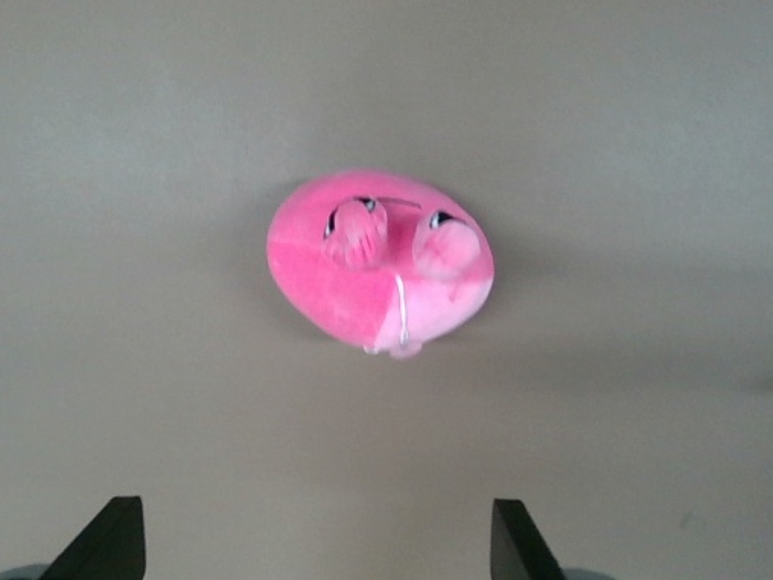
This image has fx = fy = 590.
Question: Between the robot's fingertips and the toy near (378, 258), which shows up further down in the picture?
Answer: In the picture, the robot's fingertips appear further down.

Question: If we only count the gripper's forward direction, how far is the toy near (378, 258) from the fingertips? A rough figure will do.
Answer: About 0.27 m, forward only.

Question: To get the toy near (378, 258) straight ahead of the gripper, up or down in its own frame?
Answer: The gripper should go up.

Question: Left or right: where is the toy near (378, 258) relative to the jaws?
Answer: The toy near (378, 258)? right.

